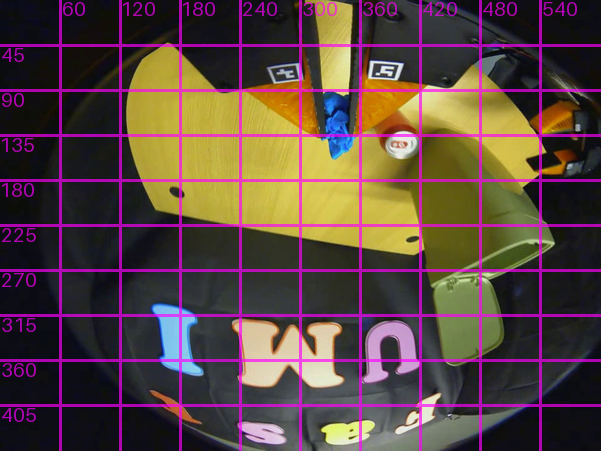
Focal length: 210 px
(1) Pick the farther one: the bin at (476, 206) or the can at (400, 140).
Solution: the can
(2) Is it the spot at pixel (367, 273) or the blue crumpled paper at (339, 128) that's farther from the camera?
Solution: the spot at pixel (367, 273)
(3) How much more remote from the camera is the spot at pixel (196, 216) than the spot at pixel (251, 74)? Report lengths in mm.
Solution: 617 millimeters
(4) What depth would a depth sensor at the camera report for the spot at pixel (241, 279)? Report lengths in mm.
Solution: 638 millimeters
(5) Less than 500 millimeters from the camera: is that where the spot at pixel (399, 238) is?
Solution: no
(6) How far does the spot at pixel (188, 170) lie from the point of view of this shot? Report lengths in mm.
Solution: 467 millimeters
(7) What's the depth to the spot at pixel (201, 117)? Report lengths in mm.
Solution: 323 millimeters
